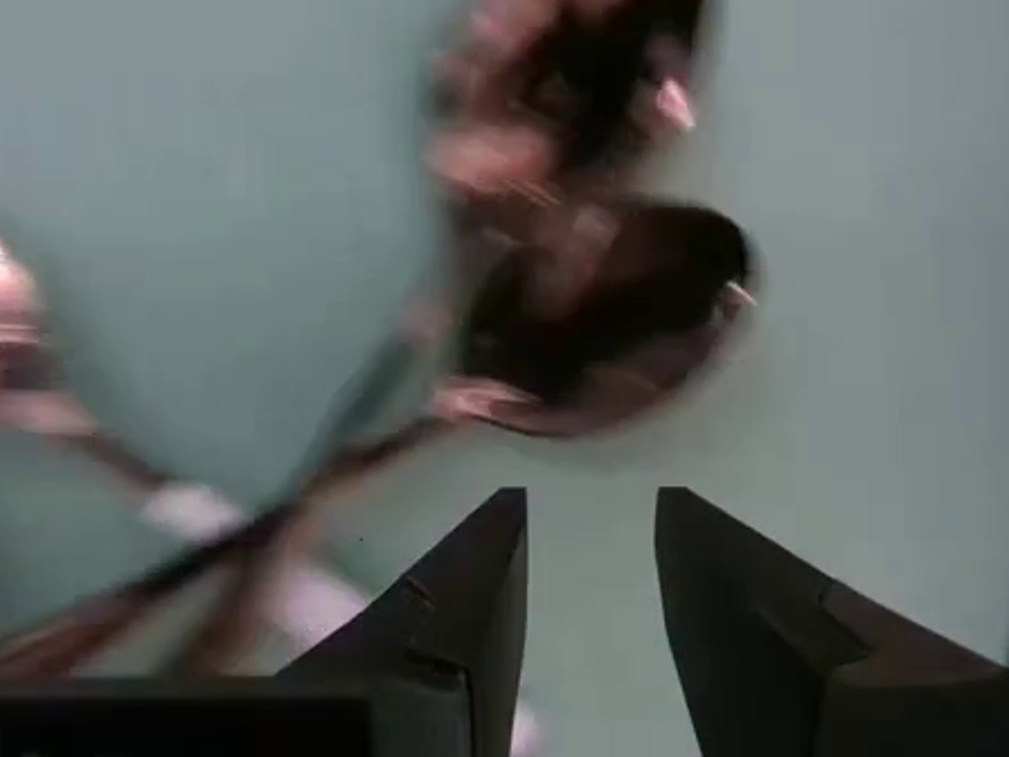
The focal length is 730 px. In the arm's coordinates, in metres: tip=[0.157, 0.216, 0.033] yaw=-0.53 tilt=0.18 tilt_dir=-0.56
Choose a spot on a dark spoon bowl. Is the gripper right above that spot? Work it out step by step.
Dark spoon bowl: at (597, 316)
Where the gripper would land: (546, 407)
Gap right in the image ≈ 0.012 m
Gap up in the image ≈ 0.020 m
Image right, in the arm's axes = (cos(yaw), sin(yaw)) = (cos(-0.53), sin(-0.53)) = (0.863, -0.506)
Image up, in the arm's axes = (-sin(yaw), cos(yaw)) = (0.506, 0.863)
Move = gap right · image right + gap up · image up = 0.012 · (0.863, -0.506) + 0.020 · (0.506, 0.863) = (0.020, 0.011) m
New position = tip + move = (0.157, 0.216) + (0.020, 0.011) = (0.177, 0.227) m
Distance to move = √(0.020² + 0.011²) = 0.023 m
Lined up (within 0.02 m)? 0.023 ≥ 0.02, so no
